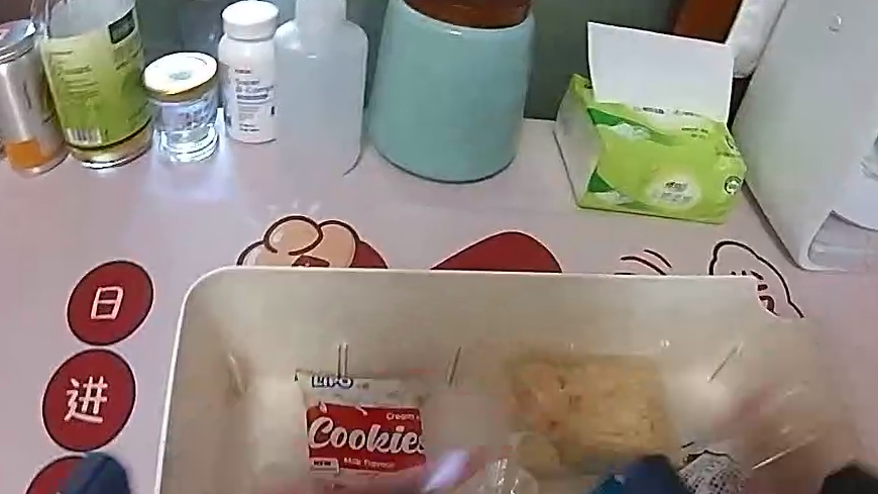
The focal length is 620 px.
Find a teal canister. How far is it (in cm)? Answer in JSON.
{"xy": [459, 26], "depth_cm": 35.4}
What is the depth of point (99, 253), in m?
0.381
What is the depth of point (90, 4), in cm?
34.8
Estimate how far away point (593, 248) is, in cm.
41.3
